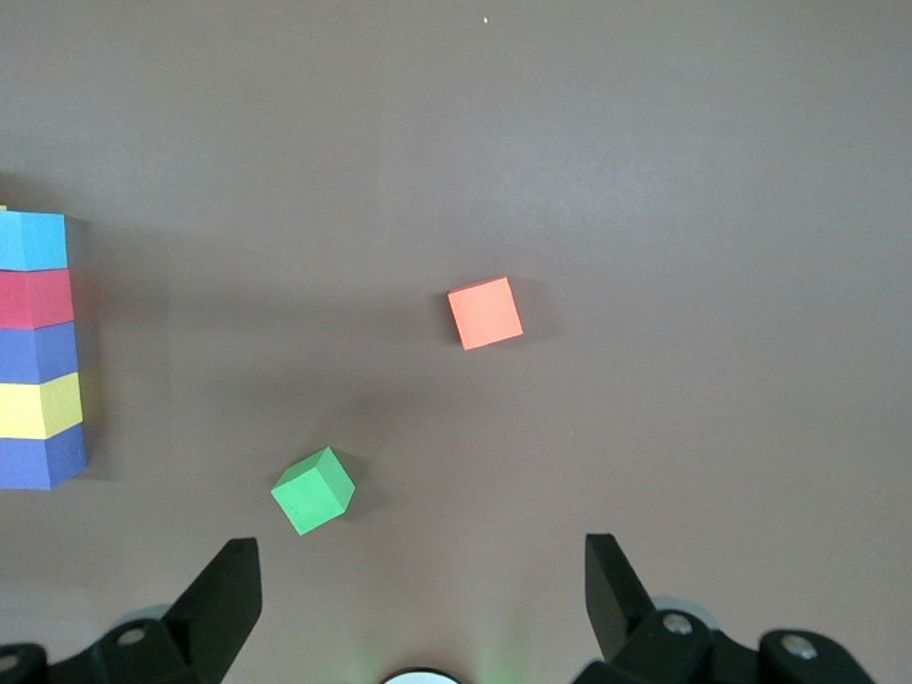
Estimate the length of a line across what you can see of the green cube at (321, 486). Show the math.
Actual size: about 7.6 cm
Opposite edges: (284, 510), (344, 472)
Apparent size = sqrt((344 - 284)^2 + (510 - 472)^2) = 71 px
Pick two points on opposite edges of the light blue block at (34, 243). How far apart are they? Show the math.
Actual size: about 5.9 cm
Opposite edges: (34, 213), (34, 270)
Apparent size = 270 - 213 = 57 px
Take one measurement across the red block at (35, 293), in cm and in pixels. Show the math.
Actual size: about 5.8 cm
Opposite edges: (35, 271), (37, 327)
Apparent size = sqrt((37 - 35)^2 + (327 - 271)^2) = 56 px
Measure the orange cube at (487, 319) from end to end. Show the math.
Actual size: about 6.3 cm
Opposite edges: (476, 282), (494, 343)
Apparent size = sqrt((494 - 476)^2 + (343 - 282)^2) = 64 px
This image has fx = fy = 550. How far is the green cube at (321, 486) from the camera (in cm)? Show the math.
Distance from the camera = focal length * actual size / apparent size = 550 * 7.6 / 71 = 58.9 cm
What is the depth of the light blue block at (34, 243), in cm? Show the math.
Distance from the camera = focal length * actual size / apparent size = 550 * 5.9 / 57 = 56.9 cm
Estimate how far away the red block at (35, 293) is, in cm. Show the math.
Distance from the camera = focal length * actual size / apparent size = 550 * 5.8 / 56 = 57.0 cm
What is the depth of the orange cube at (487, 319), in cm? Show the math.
Distance from the camera = focal length * actual size / apparent size = 550 * 6.3 / 64 = 54.1 cm
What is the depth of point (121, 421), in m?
0.653
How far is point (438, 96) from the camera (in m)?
0.572
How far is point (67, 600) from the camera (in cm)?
70.4
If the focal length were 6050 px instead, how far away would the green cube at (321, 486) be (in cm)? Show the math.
Distance from the camera = focal length * actual size / apparent size = 6050 * 7.6 / 71 = 647.6 cm
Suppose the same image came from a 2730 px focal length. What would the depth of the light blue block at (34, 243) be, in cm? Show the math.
Distance from the camera = focal length * actual size / apparent size = 2730 * 5.9 / 57 = 282.6 cm
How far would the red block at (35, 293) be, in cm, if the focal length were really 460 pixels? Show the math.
Distance from the camera = focal length * actual size / apparent size = 460 * 5.8 / 56 = 47.6 cm
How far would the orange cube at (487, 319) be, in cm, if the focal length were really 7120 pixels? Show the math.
Distance from the camera = focal length * actual size / apparent size = 7120 * 6.3 / 64 = 700.9 cm
